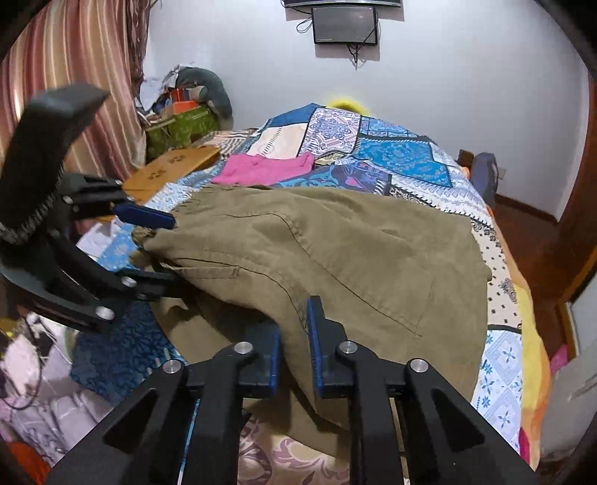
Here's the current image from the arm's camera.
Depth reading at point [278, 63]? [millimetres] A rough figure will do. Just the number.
1206
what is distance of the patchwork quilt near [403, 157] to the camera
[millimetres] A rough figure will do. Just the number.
502
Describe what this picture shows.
A bedroom is seen from behind black gripper jaws with blue tips, with an olive garment spread on a bed with a patchwork cover, a striped curtain to the left and a black screen on the far wall.
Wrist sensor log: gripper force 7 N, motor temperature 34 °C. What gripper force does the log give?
The gripper force is 7 N.
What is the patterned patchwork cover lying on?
The patchwork cover is lying on a bed.
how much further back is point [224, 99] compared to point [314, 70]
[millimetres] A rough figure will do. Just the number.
244
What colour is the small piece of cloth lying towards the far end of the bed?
The small piece of cloth is pink.
